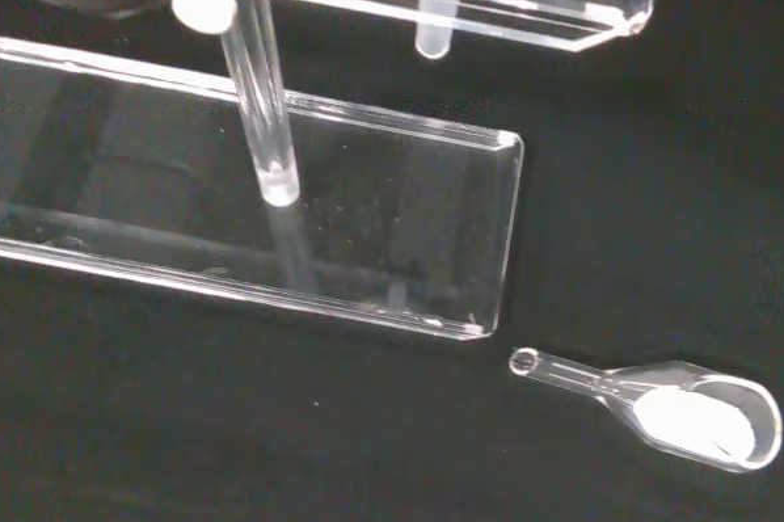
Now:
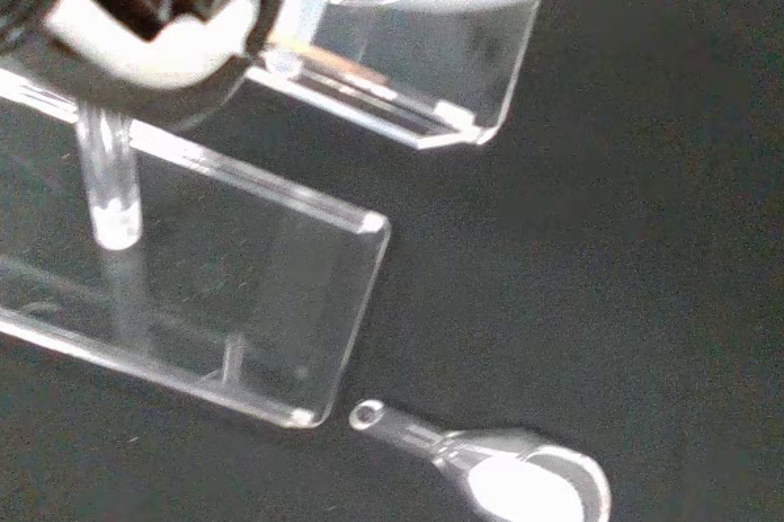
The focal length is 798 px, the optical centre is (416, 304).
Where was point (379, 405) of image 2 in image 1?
[535, 352]
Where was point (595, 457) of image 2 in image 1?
[761, 381]
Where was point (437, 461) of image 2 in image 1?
[600, 396]
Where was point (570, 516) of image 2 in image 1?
[742, 440]
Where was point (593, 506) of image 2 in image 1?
[764, 429]
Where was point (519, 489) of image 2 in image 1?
[684, 420]
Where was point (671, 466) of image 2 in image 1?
out of view
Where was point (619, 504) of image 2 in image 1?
out of view
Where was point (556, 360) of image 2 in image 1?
[710, 286]
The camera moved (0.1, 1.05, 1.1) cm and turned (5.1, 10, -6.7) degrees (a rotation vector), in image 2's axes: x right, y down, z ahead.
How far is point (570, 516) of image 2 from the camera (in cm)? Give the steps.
Match in image 1: (742, 440)
Lens distortion: small
With the camera's turn undone = (742, 440) rotated by (-5.1, -10, 6.7) degrees = (573, 534)
Shift in y = 534 - 516 = 18 px
Pixels from centre = 534 - 304 = 230 px
Depth = (focal length × move down - pixels from centre × move ahead) / shift = (798 × 1.05 - 230 × 1.1) / 18 = (837.9 - 253) / 18 = 584.9 / 18 = 32.5 cm
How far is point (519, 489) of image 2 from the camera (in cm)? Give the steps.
Match in image 1: (684, 420)
Lens distortion: small
With the camera's turn undone = (684, 420) rotated by (-5.1, -10, 6.7) degrees = (521, 509)
Shift in y = 509 - 489 = 20 px
Pixels from centre = 509 - 304 = 205 px
Depth = (focal length × move down - pixels from centre × move ahead) / shift = (798 × 1.05 - 205 × 1.1) / 20 = (837.9 - 225.5) / 20 = 612.4 / 20 = 30.6 cm
